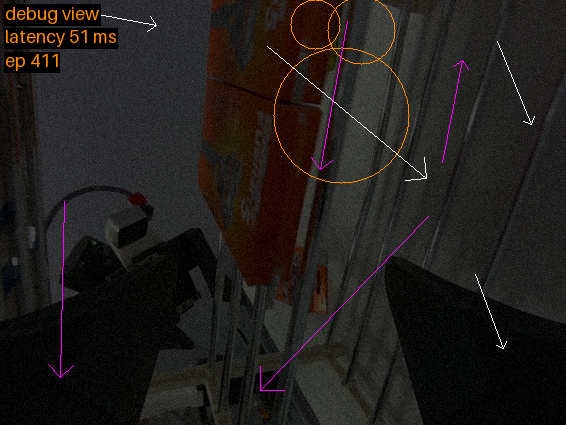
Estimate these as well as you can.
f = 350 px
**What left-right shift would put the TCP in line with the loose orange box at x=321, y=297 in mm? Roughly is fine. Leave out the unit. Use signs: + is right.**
64

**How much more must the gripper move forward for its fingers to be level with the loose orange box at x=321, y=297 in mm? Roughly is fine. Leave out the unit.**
160

